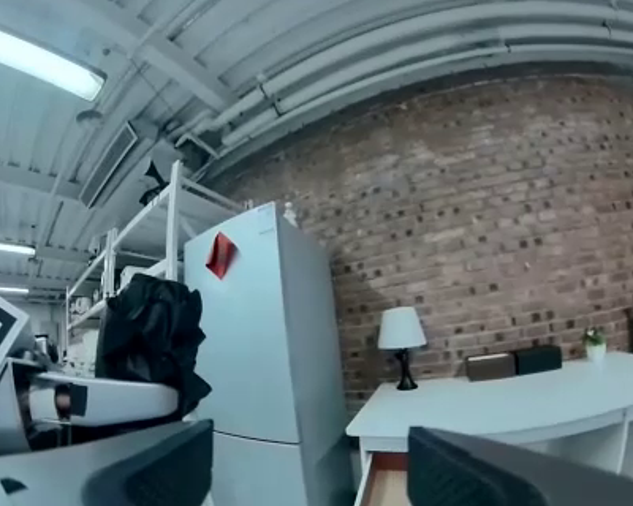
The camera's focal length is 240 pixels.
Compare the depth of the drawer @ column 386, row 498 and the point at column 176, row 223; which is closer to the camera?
The drawer @ column 386, row 498.

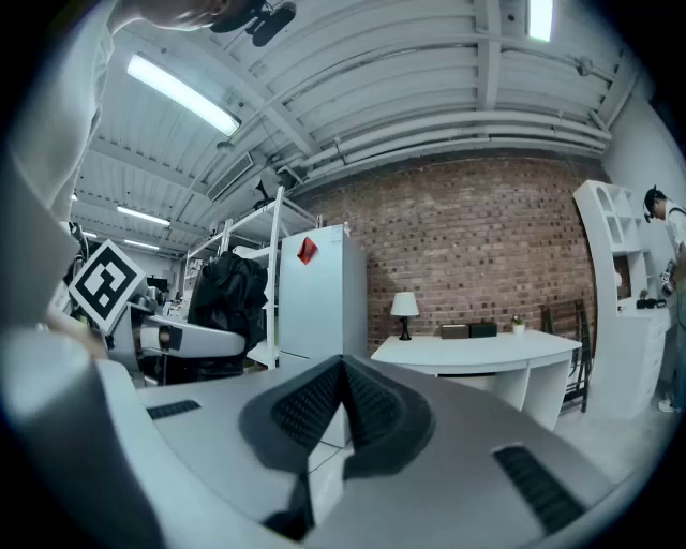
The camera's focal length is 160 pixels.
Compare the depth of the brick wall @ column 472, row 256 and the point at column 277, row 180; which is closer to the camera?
The brick wall @ column 472, row 256.

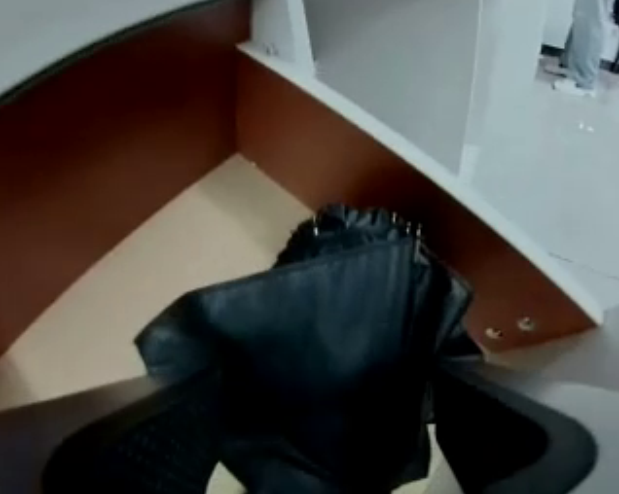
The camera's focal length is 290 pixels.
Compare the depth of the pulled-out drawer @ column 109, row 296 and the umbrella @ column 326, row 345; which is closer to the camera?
The umbrella.

